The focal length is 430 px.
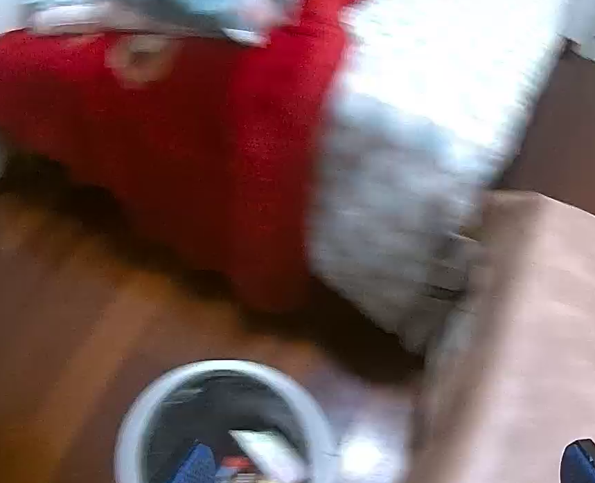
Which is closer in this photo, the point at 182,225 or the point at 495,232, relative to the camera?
the point at 495,232

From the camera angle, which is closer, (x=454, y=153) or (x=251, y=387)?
(x=454, y=153)

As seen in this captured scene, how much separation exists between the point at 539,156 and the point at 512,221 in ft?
3.15

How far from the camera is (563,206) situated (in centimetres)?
42.9

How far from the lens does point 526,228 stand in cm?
43.2

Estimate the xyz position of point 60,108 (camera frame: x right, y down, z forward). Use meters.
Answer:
(-0.520, -0.303, 0.790)

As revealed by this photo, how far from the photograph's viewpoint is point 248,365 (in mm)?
495

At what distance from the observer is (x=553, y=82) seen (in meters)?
1.64

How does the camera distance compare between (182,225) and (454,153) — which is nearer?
(454,153)

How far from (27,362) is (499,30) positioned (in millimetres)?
1246

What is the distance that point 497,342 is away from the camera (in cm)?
33.4

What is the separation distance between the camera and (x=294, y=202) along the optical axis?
0.60m

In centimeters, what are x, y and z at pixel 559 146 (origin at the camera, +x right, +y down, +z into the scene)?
(89.8, -38.0, 128.5)

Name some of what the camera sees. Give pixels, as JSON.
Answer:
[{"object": "wooden floor", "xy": [8, 348]}]

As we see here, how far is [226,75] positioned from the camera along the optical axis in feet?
1.82

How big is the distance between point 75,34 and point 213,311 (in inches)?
27.53

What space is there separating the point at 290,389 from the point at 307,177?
0.27m

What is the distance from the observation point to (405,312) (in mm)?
608
